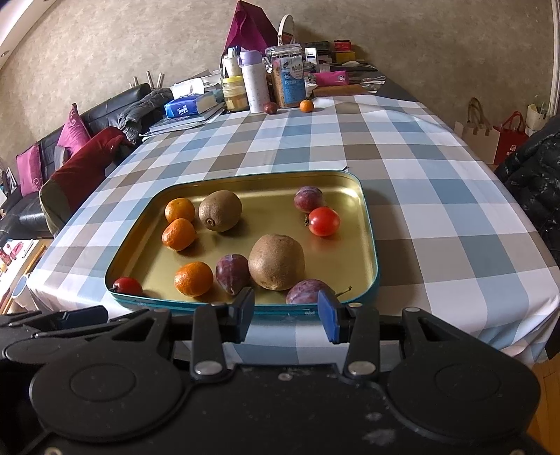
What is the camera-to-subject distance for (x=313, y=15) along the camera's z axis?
1293 millimetres

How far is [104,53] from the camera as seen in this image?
57.51 inches

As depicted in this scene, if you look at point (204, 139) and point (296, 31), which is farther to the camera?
point (296, 31)

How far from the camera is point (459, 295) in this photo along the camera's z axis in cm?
21.4

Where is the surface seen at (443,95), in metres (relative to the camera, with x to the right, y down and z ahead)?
(1.174, -1.004, 1.497)

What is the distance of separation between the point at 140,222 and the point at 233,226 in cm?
14.2

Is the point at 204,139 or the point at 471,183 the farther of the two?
the point at 204,139

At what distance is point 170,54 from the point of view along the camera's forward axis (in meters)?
1.527

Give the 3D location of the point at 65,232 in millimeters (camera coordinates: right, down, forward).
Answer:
(-486, 7, 421)

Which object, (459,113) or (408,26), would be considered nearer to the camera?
(408,26)

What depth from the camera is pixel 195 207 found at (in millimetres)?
386

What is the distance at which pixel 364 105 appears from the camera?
0.624 metres

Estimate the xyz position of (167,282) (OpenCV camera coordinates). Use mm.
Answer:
(-142, 63, 284)

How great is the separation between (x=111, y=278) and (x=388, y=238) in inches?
13.35

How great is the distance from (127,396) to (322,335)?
198mm

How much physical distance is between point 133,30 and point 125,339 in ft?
7.852

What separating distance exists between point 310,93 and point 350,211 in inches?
24.51

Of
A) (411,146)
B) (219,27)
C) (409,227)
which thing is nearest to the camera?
(409,227)

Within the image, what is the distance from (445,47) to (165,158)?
6.344 ft

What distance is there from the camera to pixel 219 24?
4.517ft

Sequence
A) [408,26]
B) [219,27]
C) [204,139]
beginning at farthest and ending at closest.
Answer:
1. [219,27]
2. [408,26]
3. [204,139]

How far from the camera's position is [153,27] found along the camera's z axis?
4.463 ft

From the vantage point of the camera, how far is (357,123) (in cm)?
55.7
